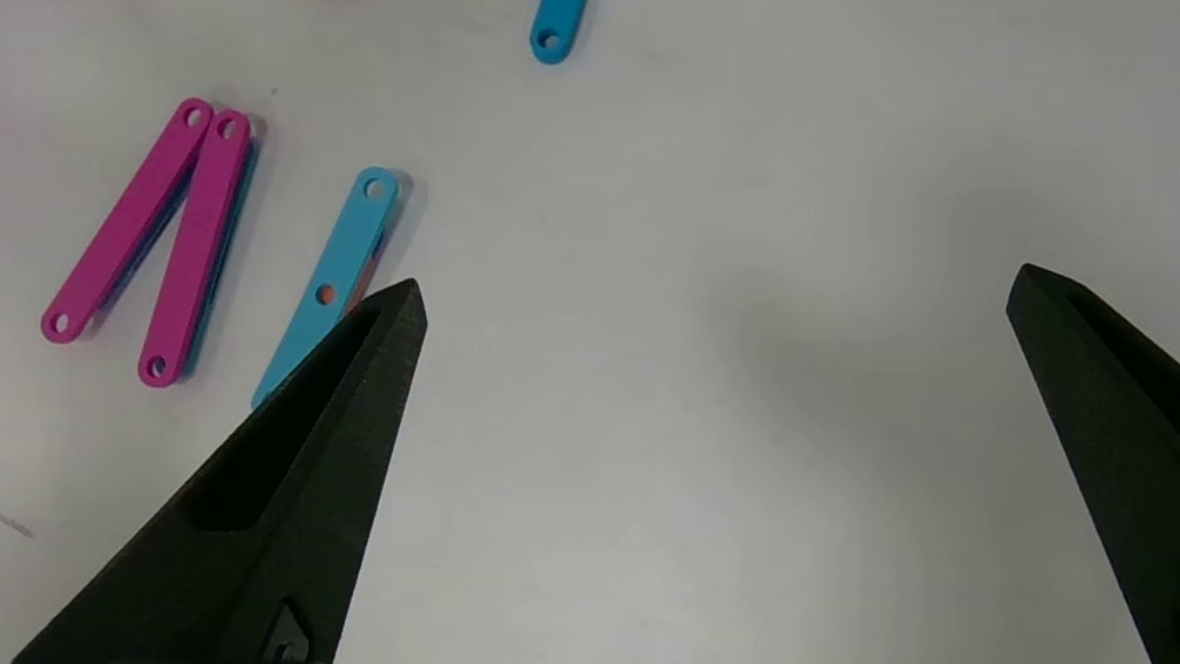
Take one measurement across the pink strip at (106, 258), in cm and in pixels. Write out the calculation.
Actual size ≈ 12.9 cm
Edges: (53, 342), (207, 103)
Size in pixels = √((207 - 53)² + (342 - 103)²) = 284 px
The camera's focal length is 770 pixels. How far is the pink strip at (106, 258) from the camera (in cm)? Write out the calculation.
Depth = focal length · actual size / size in pixels = 770 · 12.9 / 284 = 35.0 cm
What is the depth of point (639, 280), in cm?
31.5
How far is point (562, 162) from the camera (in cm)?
33.0
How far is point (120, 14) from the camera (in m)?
0.381
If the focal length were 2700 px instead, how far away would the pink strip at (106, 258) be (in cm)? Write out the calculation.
Depth = focal length · actual size / size in pixels = 2700 · 12.9 / 284 = 122.6 cm
